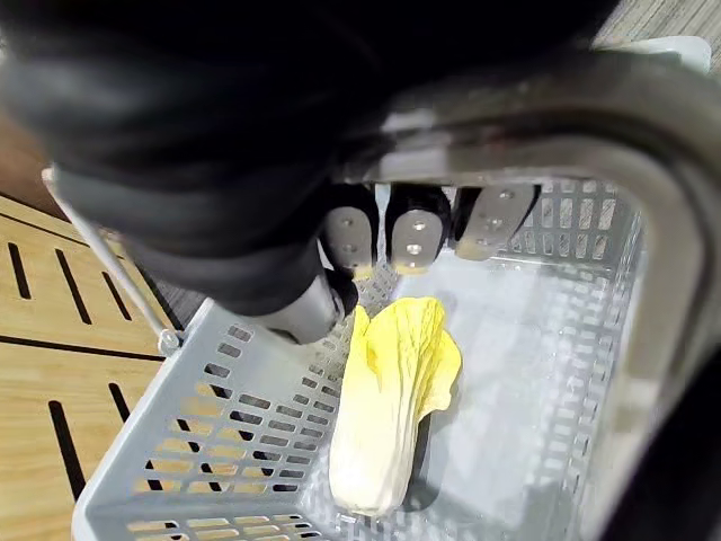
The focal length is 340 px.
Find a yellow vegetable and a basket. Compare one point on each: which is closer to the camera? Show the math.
Yellow vegetable: at (403, 361), depth ≈ 27.3 cm
Basket: at (181, 472), depth ≈ 23.6 cm
Depths: 23.6 < 27.3
Answer: basket
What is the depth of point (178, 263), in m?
0.067
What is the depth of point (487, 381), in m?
0.300
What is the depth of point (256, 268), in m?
0.070
